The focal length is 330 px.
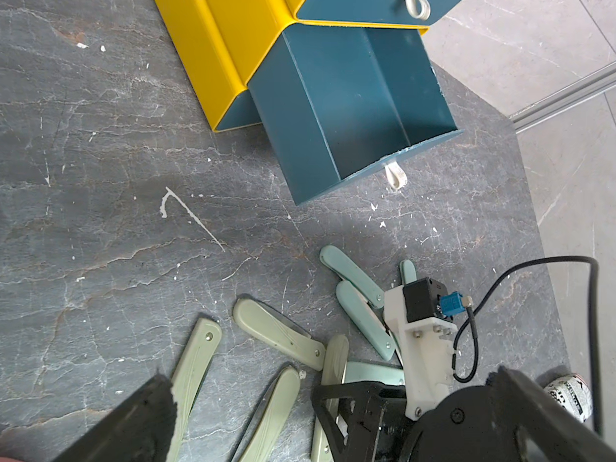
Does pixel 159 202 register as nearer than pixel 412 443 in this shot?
No

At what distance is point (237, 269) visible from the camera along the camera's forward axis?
0.306 m

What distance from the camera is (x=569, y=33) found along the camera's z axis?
22.28 inches

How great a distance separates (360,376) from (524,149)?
29.22 inches

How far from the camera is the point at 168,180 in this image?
29.2 cm

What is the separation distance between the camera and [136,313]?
25.8cm

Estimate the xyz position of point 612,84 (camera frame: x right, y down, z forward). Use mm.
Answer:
(655, -294, 641)

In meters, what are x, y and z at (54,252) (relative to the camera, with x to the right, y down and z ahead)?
(-0.169, 0.012, 0.241)

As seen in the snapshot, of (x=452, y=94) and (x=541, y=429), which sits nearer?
(x=541, y=429)

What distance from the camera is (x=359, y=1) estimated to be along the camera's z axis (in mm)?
211

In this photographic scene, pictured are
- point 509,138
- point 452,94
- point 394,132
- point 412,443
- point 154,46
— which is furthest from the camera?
point 509,138

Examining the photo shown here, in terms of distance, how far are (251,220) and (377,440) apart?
0.651ft

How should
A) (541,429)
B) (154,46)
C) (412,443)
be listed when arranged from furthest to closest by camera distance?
1. (154,46)
2. (412,443)
3. (541,429)

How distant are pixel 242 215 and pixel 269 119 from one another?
0.339 ft

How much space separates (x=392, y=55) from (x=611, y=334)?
2.259 feet

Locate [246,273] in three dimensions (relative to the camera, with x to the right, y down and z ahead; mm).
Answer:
(-54, 34, 310)

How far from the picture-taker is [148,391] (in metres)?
0.091

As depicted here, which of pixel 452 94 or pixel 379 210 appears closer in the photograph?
pixel 379 210

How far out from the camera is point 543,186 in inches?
29.25

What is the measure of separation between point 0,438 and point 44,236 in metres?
0.110

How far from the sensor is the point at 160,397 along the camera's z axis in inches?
3.74

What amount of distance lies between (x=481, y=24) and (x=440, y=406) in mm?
620

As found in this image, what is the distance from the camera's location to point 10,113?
245 mm
